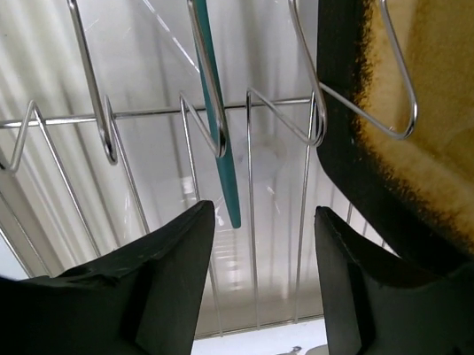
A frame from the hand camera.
> To reach the dish rack located at (33, 120) from the image centre, should the gripper move away from or towards the image's left edge?
towards
> Which direction, right or left, would you tug the dish rack located at (33, 120) to get it farther from the middle of the image?
left
